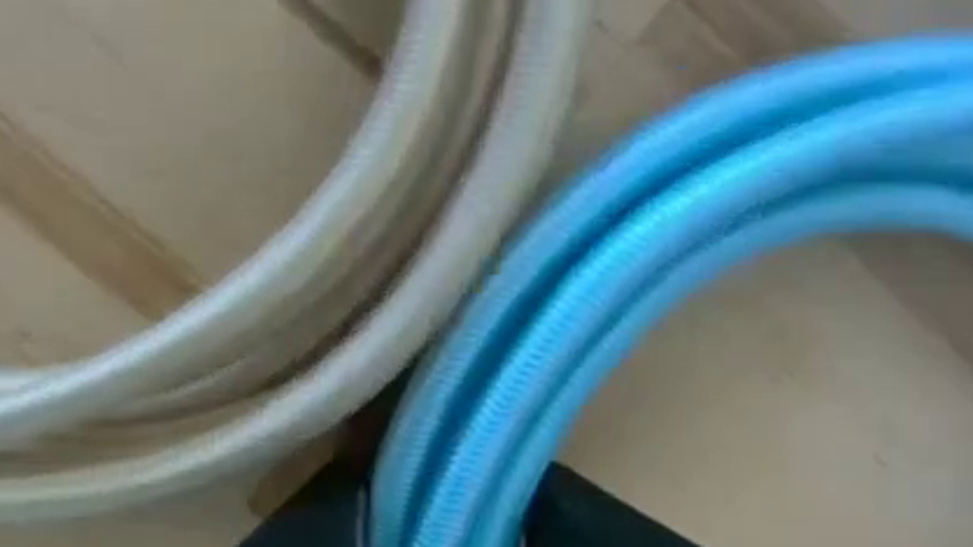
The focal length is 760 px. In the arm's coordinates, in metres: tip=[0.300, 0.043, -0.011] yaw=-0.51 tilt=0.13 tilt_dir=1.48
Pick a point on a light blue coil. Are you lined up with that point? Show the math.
Light blue coil: at (955, 136)
Spot straight below the gripper: (459, 503)
Error right in the picture ≈ 0.053 m
Error up in the picture ≈ 0.050 m
Picture right, in the arm's axes = (cos(yaw), sin(yaw)) = (cos(-0.51), sin(-0.51)) = (0.873, -0.488)
Picture up, in the arm's axes = (-sin(yaw), cos(yaw)) = (0.488, 0.873)
Move = error right × picture right + error up × picture up = 0.053 × (0.873, -0.488) + 0.050 × (0.488, 0.873) = (0.071, 0.018) m
New position = tip + move = (0.300, 0.043) + (0.071, 0.018) = (0.371, 0.061) m
Distance to move = √(0.071² + 0.018²) = 0.073 m
Lined up (within 0.02 m)? 0.073 ≥ 0.02, so no
